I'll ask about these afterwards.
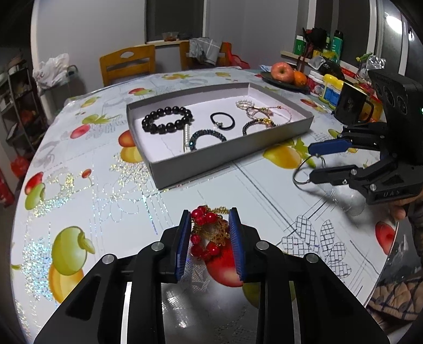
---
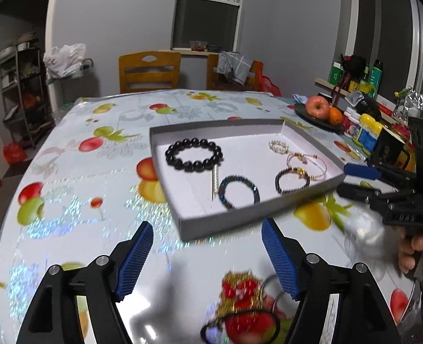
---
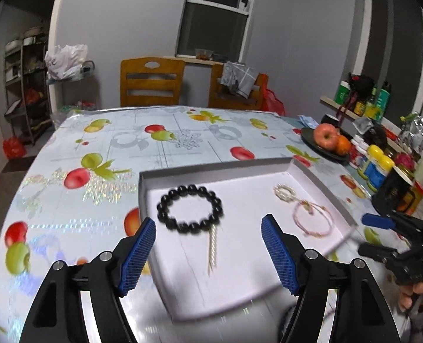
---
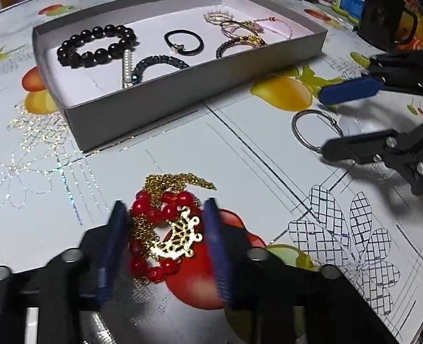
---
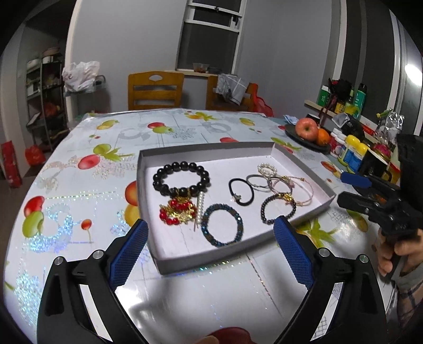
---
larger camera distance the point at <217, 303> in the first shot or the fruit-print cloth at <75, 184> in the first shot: fruit-print cloth at <75, 184> in the first shot
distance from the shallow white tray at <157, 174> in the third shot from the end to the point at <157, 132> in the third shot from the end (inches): 7.7
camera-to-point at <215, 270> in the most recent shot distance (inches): 5.8
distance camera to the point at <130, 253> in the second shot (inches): 3.1
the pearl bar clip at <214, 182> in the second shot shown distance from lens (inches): 9.3
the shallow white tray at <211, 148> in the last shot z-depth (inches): 11.8
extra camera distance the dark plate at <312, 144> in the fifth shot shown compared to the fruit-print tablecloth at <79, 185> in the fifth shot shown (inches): 10.4
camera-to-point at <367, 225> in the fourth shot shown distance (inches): 5.5
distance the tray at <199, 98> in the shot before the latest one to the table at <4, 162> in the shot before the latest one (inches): 6.0
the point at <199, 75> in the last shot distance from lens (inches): 45.5
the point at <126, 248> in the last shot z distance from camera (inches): 3.0
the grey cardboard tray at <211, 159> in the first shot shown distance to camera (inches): 7.1
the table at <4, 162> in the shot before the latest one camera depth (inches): 5.1
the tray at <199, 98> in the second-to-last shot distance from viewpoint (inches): 7.1
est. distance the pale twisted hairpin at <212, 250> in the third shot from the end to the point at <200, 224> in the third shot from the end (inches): 1.4
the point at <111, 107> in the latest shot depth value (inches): 41.7
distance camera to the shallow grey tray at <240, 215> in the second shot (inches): 6.7
